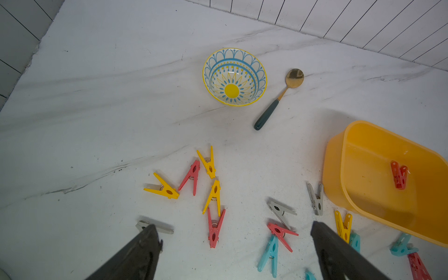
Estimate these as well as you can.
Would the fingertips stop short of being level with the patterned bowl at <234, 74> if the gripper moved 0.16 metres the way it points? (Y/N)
Y

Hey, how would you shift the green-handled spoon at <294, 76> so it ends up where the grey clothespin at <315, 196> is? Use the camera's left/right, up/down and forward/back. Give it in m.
0.014 metres right, then 0.237 metres down, then 0.060 metres back

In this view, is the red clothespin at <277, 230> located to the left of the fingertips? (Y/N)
N

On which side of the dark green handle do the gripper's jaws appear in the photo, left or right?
Left

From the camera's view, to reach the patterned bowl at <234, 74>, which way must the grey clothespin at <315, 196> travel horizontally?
Left

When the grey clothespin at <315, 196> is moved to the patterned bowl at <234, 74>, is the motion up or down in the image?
Up

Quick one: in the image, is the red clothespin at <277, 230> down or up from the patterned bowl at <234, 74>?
Down

